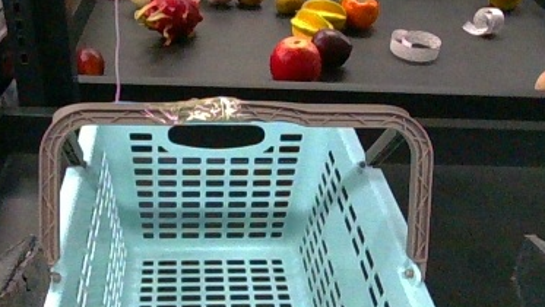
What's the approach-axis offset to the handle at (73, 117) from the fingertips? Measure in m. 0.30 m.
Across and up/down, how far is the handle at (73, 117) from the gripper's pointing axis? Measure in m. Left by 0.12 m, down by 0.13 m.
